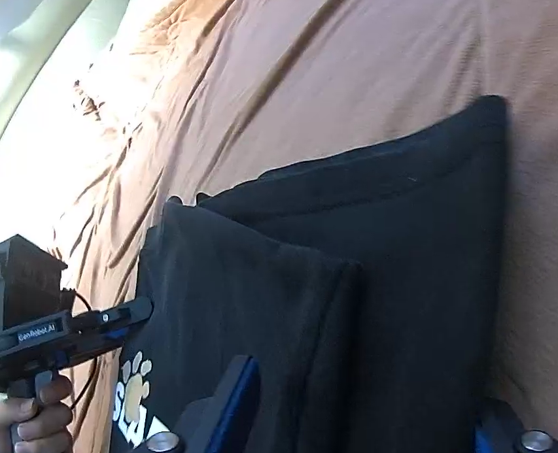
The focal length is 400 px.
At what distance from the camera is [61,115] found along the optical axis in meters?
1.28

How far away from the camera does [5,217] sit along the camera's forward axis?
3.626 ft

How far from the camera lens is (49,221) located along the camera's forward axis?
3.790 ft

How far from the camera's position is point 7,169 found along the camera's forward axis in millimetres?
1161

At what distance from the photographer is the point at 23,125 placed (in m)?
1.23

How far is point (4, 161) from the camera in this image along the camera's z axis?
1.16m

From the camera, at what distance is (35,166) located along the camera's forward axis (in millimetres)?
1193

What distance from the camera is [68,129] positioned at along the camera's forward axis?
1.27m

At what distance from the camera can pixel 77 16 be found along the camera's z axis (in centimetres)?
140.5
